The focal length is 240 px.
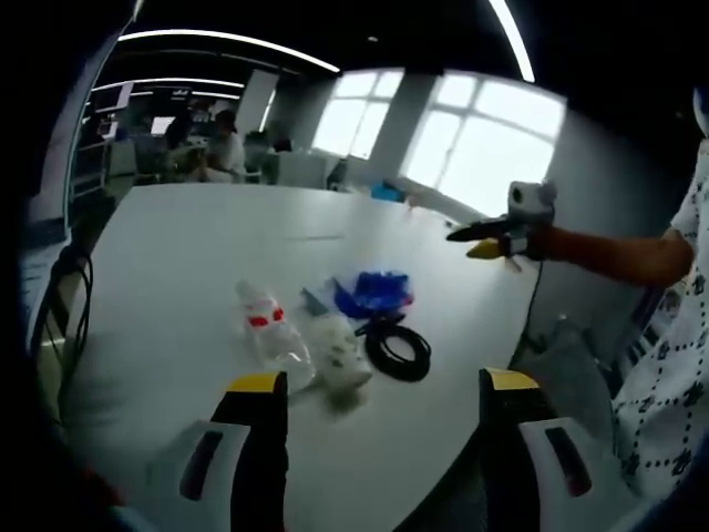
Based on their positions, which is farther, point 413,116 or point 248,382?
point 413,116

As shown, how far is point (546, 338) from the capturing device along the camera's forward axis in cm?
144.6

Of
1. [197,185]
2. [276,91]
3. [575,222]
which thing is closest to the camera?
[197,185]

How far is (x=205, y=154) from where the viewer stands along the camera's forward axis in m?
1.542

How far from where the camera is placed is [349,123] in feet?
11.160

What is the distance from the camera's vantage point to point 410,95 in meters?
2.598

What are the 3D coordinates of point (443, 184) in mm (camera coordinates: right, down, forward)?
(805, -1078, 2619)

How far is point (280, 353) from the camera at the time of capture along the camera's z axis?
0.796ft

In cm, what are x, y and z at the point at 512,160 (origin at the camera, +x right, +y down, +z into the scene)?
(147.3, -123.8, 203.4)

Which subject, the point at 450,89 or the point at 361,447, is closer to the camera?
the point at 361,447

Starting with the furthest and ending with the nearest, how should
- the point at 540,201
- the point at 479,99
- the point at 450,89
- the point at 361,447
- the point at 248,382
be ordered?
1. the point at 450,89
2. the point at 479,99
3. the point at 540,201
4. the point at 361,447
5. the point at 248,382

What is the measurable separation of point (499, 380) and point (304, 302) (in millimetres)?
345

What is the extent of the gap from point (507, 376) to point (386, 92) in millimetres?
3980

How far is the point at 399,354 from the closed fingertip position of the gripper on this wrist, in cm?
24.6

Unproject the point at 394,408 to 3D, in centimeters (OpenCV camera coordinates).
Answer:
(2.3, 17.0, 26.3)

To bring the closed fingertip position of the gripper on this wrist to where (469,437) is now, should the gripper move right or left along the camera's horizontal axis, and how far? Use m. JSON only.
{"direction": "right", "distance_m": 0.127}

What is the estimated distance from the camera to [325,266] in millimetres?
516

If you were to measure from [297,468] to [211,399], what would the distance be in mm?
115

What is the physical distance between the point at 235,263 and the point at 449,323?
1.509 feet

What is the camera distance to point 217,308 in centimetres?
29.1

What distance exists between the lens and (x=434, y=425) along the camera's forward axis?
25.3cm

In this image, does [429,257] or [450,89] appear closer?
[429,257]

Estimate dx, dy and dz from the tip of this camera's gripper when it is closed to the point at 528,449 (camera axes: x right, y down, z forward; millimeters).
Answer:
(48, 2, -80)

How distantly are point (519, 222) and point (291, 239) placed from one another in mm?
513

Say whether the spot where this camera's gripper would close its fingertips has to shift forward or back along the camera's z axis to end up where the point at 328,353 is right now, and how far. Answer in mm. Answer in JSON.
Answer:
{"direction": "forward", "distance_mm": 116}

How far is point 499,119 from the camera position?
6.591 ft

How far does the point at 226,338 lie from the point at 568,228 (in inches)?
103.15
